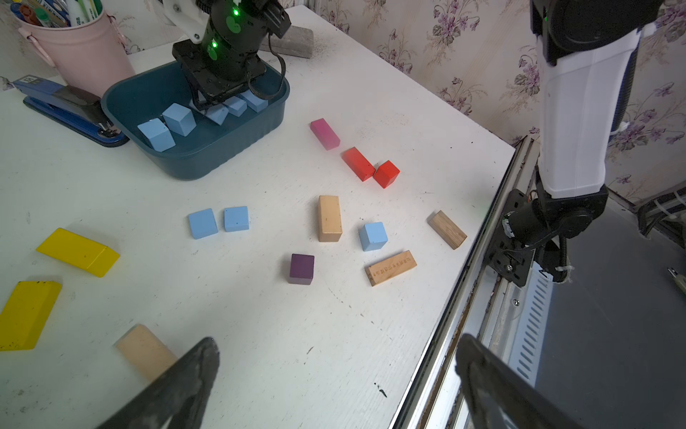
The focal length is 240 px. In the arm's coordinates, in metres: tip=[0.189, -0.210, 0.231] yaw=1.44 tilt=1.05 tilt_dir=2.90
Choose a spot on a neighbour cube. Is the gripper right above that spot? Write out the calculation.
Neighbour cube: pixel (301, 276)
Going straight down, the gripper lands at: (303, 367)
Gap right in the picture ~ -0.012 m
Gap up in the picture ~ 0.089 m
Picture right, in the arm's axes = (cos(yaw), sin(yaw)) = (cos(1.44), sin(1.44)) = (0.130, 0.991)
Picture up, in the arm's axes = (-sin(yaw), cos(yaw)) = (-0.991, 0.130)
Move = gap right * picture right + gap up * picture up = -0.012 * (0.130, 0.991) + 0.089 * (-0.991, 0.130) = (-0.090, 0.000) m
Goal = tip + move = (0.189, -0.210) + (-0.090, 0.000) = (0.099, -0.210) m
Distance to move = sqrt((-0.090)**2 + 0.000**2) = 0.090 m
Lined up (within 0.02 m)? 0.090 >= 0.02, so no
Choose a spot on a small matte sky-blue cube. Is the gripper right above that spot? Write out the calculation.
Small matte sky-blue cube: pixel (372, 233)
Going straight down, the gripper lands at: (303, 367)
Gap right in the picture ~ 0.087 m
Gap up in the picture ~ 0.155 m
Picture right, in the arm's axes = (cos(yaw), sin(yaw)) = (cos(1.44), sin(1.44)) = (0.130, 0.991)
Picture up, in the arm's axes = (-sin(yaw), cos(yaw)) = (-0.991, 0.130)
Move = gap right * picture right + gap up * picture up = 0.087 * (0.130, 0.991) + 0.155 * (-0.991, 0.130) = (-0.142, 0.106) m
Goal = tip + move = (0.189, -0.210) + (-0.142, 0.106) = (0.047, -0.104) m
Distance to move = sqrt((-0.142)**2 + 0.106**2) = 0.177 m
Lined up (within 0.02 m)? 0.177 >= 0.02, so no
